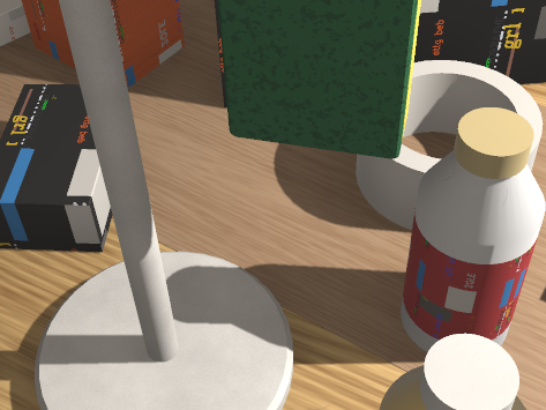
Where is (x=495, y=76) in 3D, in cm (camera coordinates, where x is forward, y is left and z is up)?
(49.3, -13.3, 7.7)

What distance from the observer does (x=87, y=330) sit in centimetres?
41.7

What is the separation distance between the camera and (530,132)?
1.107ft

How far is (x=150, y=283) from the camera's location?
0.357m

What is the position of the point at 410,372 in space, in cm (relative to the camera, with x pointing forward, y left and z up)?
(30.9, -5.1, -6.2)

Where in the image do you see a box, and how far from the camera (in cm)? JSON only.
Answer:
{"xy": [45, 177], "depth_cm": 45.5}

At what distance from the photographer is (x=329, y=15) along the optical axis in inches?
9.36

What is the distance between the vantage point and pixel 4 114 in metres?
0.557

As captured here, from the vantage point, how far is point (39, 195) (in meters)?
0.445

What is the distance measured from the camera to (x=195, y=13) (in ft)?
2.081

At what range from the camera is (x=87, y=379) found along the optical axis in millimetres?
397
